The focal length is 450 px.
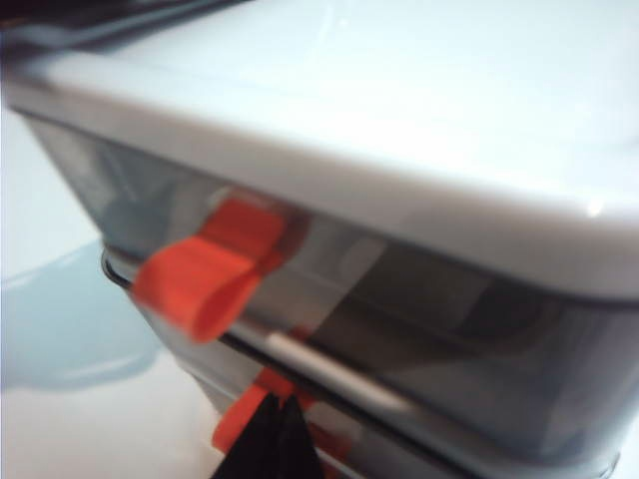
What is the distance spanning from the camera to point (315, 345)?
8.6cm

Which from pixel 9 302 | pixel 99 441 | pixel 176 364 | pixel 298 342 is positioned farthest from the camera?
pixel 9 302

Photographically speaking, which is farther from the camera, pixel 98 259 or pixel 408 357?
pixel 98 259

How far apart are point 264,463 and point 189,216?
0.045m

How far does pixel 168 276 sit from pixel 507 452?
61 millimetres

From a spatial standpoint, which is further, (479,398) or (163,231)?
(163,231)

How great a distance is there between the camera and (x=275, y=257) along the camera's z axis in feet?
0.239

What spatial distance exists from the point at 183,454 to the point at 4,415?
0.096m

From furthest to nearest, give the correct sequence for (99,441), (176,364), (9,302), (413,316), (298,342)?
(9,302) → (176,364) → (99,441) → (298,342) → (413,316)

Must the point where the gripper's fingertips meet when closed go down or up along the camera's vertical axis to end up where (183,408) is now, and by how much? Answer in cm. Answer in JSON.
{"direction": "down", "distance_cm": 3.8}

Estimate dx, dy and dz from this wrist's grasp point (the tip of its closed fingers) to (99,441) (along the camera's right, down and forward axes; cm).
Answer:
(-8.8, 5.0, 10.0)

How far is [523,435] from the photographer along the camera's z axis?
2.70 inches

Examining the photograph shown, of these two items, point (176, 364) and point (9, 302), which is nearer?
point (176, 364)

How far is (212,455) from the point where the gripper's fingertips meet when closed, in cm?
10.7

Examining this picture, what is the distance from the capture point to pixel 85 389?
216mm

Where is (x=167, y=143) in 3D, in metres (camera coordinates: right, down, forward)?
(-0.022, -0.013, 0.064)

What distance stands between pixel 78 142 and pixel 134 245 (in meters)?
0.030

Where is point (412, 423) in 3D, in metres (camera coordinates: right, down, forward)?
(0.015, 0.032, 0.078)

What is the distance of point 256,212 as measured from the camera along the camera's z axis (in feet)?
0.221

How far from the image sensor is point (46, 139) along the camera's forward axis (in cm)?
8.9

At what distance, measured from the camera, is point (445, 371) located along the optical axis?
6.7 cm

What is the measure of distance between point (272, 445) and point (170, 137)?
0.056m

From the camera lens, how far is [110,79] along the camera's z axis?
69 mm

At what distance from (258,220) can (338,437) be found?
63mm

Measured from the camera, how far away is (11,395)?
0.219m

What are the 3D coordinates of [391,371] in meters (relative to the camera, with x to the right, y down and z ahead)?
(0.011, 0.022, 0.076)

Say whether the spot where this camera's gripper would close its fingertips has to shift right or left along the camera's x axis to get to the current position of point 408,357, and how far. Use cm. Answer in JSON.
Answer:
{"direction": "right", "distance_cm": 2.2}
